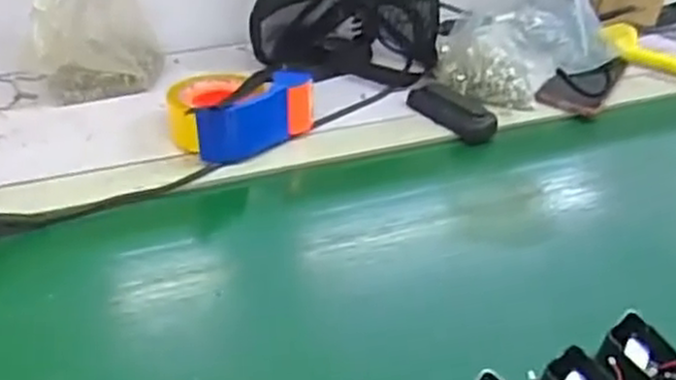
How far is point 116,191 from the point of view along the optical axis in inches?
28.56

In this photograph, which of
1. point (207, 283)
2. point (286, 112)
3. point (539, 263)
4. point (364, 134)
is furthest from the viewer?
point (364, 134)

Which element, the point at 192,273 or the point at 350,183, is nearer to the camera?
the point at 192,273

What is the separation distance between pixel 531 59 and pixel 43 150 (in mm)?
579

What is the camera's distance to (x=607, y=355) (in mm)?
608

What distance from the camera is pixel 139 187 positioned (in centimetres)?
73.7

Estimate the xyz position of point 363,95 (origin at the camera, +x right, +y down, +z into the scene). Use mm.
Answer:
(30, -116, 928)

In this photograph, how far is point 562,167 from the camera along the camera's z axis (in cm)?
88.7

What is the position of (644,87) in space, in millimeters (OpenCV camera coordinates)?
(409, -137, 1039)

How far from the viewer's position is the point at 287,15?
95.2 centimetres

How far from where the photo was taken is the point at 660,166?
90.1 cm

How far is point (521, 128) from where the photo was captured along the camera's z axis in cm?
94.4

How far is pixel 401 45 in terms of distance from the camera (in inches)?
40.56

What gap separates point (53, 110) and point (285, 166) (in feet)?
0.928

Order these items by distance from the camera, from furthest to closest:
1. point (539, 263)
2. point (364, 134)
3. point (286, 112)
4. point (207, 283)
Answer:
point (364, 134) > point (286, 112) > point (539, 263) > point (207, 283)

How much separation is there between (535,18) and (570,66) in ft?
0.222

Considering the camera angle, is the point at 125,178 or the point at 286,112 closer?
the point at 125,178

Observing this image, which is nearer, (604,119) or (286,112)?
(286,112)

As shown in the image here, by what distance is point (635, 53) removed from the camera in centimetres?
107.0

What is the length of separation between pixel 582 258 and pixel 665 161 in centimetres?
23.3

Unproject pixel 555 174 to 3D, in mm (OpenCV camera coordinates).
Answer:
(245, -17, 868)

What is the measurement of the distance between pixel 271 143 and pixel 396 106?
197 mm

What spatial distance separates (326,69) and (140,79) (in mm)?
240
